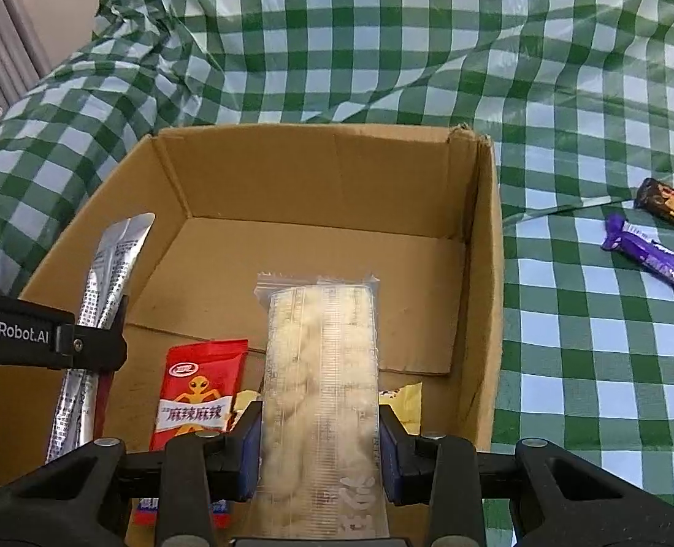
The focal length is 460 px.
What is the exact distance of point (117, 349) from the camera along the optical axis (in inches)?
7.51

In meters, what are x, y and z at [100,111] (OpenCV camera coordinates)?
(-0.264, -0.187, 0.447)

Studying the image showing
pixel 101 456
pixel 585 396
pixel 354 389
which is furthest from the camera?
pixel 585 396

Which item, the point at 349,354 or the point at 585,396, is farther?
the point at 585,396

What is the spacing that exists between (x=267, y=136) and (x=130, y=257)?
0.171m

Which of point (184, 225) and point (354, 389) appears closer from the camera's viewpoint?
point (354, 389)

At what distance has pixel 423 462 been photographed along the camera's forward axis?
3.62 inches

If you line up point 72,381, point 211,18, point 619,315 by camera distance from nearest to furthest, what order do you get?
point 72,381 → point 619,315 → point 211,18

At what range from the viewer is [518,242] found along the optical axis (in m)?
0.396

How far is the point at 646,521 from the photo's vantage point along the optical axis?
0.052 meters

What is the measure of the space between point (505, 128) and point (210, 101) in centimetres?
37.1

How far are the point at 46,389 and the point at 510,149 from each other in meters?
0.488

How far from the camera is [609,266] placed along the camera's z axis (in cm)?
36.2

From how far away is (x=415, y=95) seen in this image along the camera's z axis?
1.524ft

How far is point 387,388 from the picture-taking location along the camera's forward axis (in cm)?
29.2

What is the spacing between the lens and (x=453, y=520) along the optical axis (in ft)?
0.203

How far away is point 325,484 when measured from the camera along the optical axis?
0.375ft

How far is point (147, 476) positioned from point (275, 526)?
1.66 inches

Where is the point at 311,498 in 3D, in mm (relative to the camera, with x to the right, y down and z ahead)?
(-6, 60, 112)

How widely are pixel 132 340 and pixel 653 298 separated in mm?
442

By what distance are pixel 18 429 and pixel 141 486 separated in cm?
23.7

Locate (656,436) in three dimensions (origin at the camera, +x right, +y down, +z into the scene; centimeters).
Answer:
(23.0, 11.1, 25.4)

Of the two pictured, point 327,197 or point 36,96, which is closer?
point 327,197
